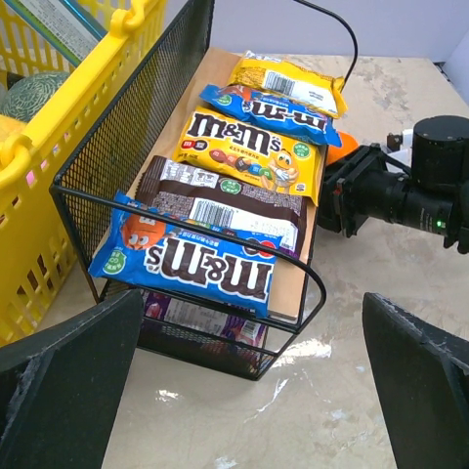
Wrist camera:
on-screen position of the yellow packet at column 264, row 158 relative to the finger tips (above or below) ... above
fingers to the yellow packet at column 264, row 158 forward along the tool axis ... 18.7 centimetres
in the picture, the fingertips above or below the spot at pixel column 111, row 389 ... above
